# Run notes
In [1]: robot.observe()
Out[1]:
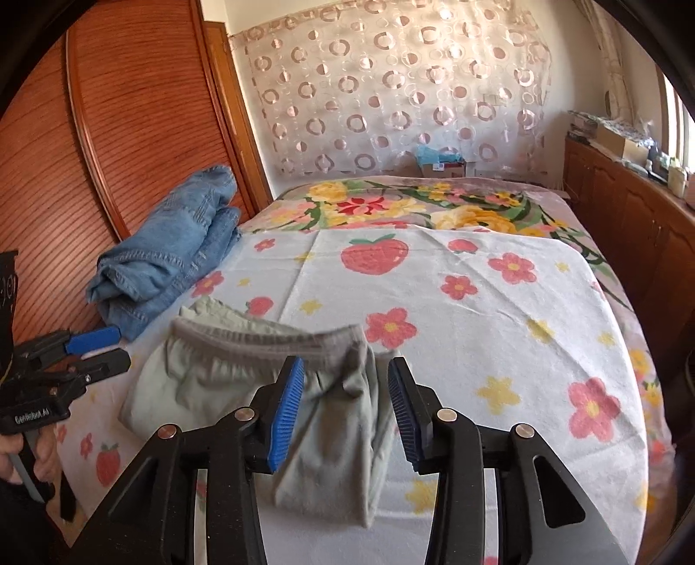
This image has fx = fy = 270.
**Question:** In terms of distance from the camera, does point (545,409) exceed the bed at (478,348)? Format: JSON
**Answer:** {"value": false}

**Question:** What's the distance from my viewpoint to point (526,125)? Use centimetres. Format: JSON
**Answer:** {"value_cm": 124.5}

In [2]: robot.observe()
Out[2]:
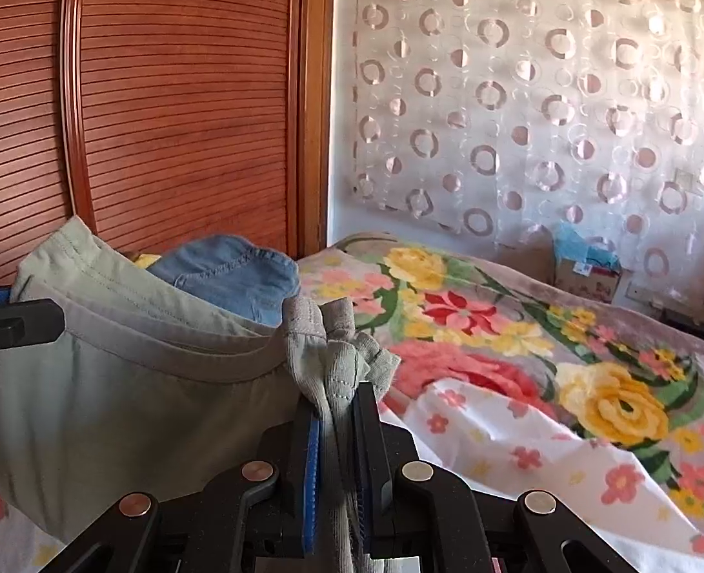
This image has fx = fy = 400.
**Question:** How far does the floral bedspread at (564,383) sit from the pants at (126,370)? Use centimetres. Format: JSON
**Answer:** {"value_cm": 90.7}

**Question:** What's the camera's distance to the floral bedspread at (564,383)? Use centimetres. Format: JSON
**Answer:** {"value_cm": 80.9}

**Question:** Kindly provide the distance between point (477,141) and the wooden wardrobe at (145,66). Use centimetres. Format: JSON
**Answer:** {"value_cm": 151.7}

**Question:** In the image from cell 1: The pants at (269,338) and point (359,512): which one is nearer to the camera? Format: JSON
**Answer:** {"value": "point (359,512)"}

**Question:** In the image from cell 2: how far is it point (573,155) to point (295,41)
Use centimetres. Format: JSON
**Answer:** {"value_cm": 128.4}

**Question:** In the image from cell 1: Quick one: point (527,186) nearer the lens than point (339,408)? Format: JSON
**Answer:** {"value": false}

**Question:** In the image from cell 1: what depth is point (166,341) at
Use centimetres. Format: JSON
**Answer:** {"value_cm": 21.1}

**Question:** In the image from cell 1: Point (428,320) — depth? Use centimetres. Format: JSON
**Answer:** {"value_cm": 21.9}

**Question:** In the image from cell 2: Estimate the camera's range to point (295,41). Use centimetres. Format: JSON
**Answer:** {"value_cm": 104.0}

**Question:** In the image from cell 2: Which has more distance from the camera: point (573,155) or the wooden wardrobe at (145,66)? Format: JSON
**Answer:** {"value": "point (573,155)"}

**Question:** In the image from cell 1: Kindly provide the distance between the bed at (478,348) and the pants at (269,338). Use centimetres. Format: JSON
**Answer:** {"value_cm": 15.8}

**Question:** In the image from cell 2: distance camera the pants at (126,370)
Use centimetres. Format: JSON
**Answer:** {"value_cm": 13.4}

